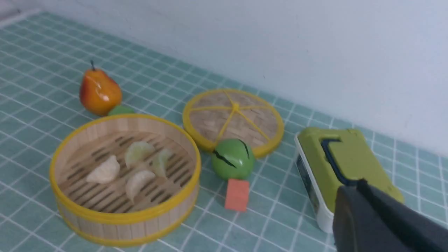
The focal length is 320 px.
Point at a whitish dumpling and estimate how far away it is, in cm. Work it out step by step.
Location: (103, 175)
Opposite edges: (94, 182), (118, 162)
Apparent size = sqrt((118 - 94)^2 + (182 - 162)^2) = 31 px
Actual size: about 4.8 cm
Distance = focal length * actual size / apparent size = 320 * 4.8 / 31 = 49.5 cm
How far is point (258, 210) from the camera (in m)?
0.531
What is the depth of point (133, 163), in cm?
52.7
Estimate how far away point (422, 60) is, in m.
0.629
